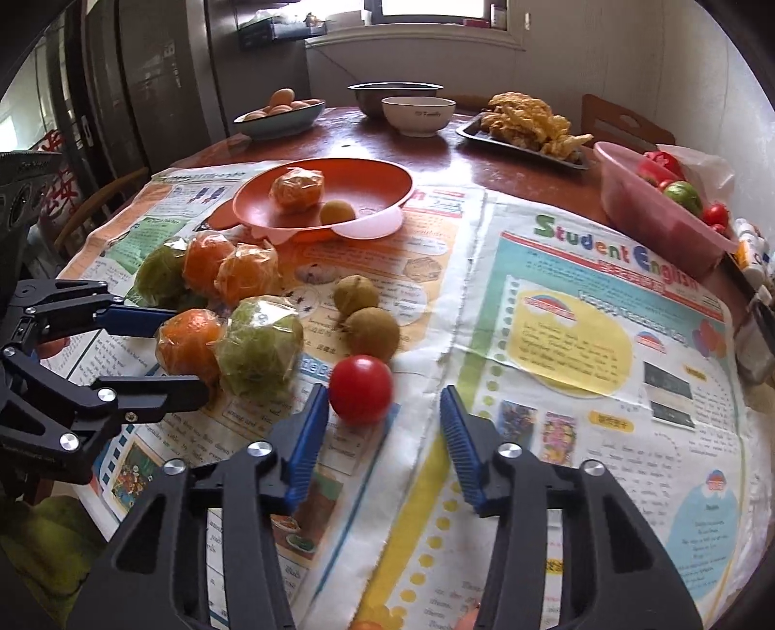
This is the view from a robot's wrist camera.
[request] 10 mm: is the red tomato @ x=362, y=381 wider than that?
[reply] yes
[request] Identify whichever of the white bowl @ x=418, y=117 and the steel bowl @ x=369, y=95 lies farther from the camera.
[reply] steel bowl
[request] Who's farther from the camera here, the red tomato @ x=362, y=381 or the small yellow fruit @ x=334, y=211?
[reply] small yellow fruit
